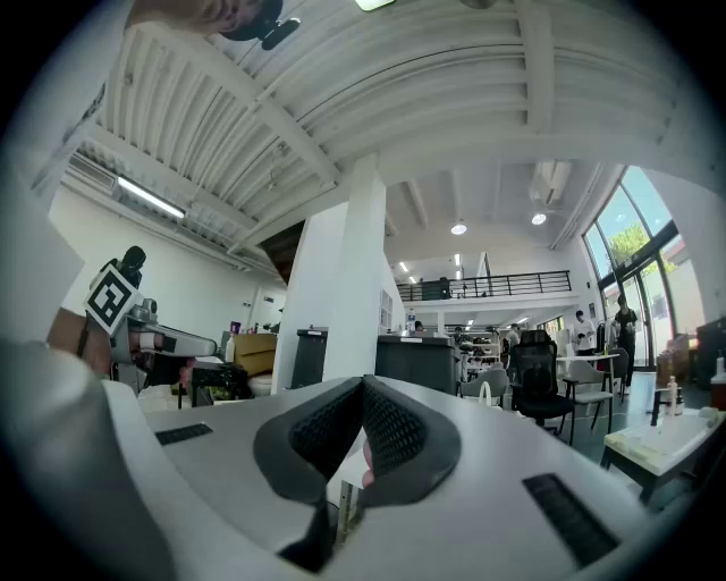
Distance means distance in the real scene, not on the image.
- Distance of the point at (307,244) relative to the point at (349,177)?
- 0.82m
- The point at (324,370) vs the point at (307,244), which is nearer the lens?
- the point at (324,370)
- Distance from the point at (346,286) to the point at (208,295)?
- 3.68m
- Which of the point at (346,286) and the point at (208,295) is the camera farther from?
- the point at (208,295)
- Estimate depth: the point at (436,293).
- 6.14m
